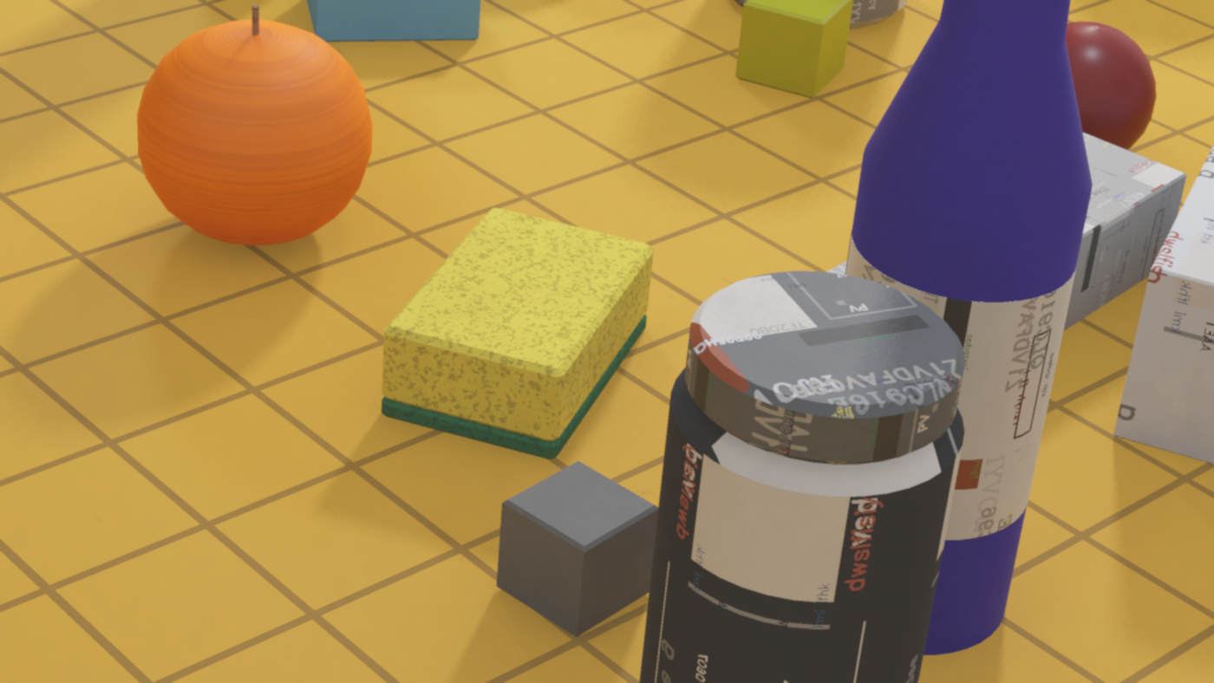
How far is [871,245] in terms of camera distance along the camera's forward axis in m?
0.620

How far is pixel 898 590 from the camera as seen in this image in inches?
20.54

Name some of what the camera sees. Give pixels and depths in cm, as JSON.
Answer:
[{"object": "block", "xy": [793, 43], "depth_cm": 97.1}, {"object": "sponge", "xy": [517, 332], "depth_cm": 73.8}]

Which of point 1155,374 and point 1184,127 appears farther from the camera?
point 1184,127

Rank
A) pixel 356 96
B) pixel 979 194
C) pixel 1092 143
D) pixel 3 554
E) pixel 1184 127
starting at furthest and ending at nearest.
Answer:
pixel 1184 127
pixel 1092 143
pixel 356 96
pixel 3 554
pixel 979 194

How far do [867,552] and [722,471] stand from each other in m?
0.036

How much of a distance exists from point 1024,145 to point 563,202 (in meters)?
0.314

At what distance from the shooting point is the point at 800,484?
1.645 ft

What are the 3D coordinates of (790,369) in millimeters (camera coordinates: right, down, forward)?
(39, 6, 505)

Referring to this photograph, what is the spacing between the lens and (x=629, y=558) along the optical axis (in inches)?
26.21

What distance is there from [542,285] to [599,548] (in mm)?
136

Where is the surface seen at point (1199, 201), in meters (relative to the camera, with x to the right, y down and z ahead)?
(0.195, -0.046, 0.784)

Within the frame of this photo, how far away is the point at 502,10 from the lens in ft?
3.387

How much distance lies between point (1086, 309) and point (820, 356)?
13.78 inches

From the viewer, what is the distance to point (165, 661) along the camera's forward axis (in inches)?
25.22

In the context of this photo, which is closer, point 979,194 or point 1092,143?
point 979,194

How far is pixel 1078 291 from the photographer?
0.826 meters

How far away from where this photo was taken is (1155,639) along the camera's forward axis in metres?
0.683
